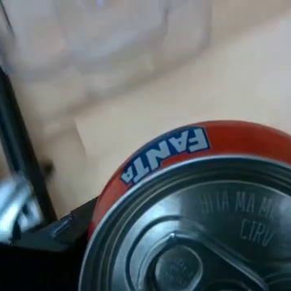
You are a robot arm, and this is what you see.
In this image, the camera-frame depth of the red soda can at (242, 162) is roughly 5.3 centimeters.
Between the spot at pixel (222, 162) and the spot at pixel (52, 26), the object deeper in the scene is the spot at pixel (52, 26).
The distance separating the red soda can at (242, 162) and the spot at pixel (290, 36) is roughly 24.7 centimeters.
